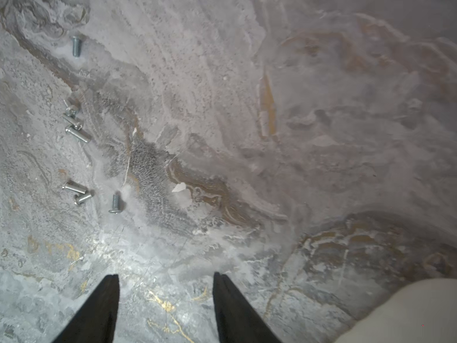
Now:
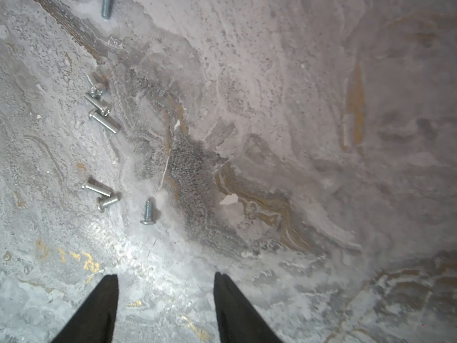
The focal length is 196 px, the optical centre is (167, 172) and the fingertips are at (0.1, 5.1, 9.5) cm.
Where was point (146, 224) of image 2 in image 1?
[115, 214]
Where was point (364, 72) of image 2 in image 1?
[270, 79]
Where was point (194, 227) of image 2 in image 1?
[153, 213]
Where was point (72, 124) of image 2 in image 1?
[54, 139]
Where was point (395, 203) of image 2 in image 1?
[308, 177]
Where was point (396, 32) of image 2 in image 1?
[290, 48]
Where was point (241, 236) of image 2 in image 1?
[191, 217]
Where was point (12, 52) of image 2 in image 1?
[7, 87]
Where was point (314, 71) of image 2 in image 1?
[233, 81]
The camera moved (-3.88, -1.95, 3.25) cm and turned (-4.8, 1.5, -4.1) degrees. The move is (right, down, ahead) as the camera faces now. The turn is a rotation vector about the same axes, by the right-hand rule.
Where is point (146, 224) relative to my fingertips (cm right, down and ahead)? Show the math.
Match in image 1: (115, 214)
Lens distortion: small
Without the rotation = (115, 214) rotated by (4.8, -1.5, 4.1) degrees = (108, 193)
Disparity in x = 108 - 146 = -38 px
Pixels from centre = 108 - 167 = -59 px
Depth = (focal length * move right - pixels from centre * move ahead) / disparity = (196 * (-3.88) - (-59) * 3.25) / (-38) = (-760.48 - (-191.75)) / (-38) = -568.73 / (-38) = 15.0 cm
Right of the camera ~ -1.6 cm
Down from the camera ~ 3.7 cm
Offset = (right, down, depth) - fingertips = (-1.6, 3.7, 15.0) - (0.1, 5.1, 9.5) = (-1.7, -1.4, 5.5) cm
Would closing now pinch that exact spot? no
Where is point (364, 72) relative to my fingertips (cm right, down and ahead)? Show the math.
Match in image 1: (270, 79)
Lens distortion: small
Without the rotation = (270, 79) rotated by (4.8, -1.5, 4.1) degrees = (275, 67)
Disparity in x = 275 - 364 = -89 px
Pixels from centre = 275 - 167 = 108 px
Depth = (focal length * move right - pixels from centre * move ahead) / disparity = (196 * (-3.88) - 108 * 3.25) / (-89) = (-760.48 - 351) / (-89) = -1111.48 / (-89) = 12.5 cm
Right of the camera ~ 12.6 cm
Down from the camera ~ -5.9 cm
Offset = (right, down, depth) - fingertips = (12.6, -5.9, 12.5) - (0.1, 5.1, 9.5) = (12.5, -11.0, 3.0) cm
Would closing now pinch that exact spot? no
